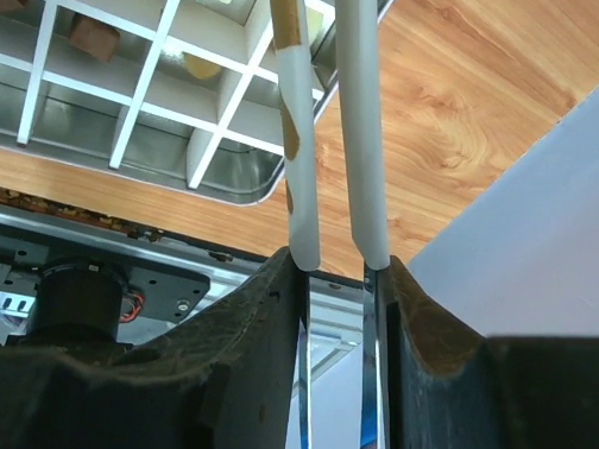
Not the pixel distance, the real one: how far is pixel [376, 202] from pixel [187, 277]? 14.7 inches
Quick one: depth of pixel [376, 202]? 4.7 inches
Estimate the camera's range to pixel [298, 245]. 5.2 inches
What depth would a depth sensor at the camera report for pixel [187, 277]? 18.5 inches
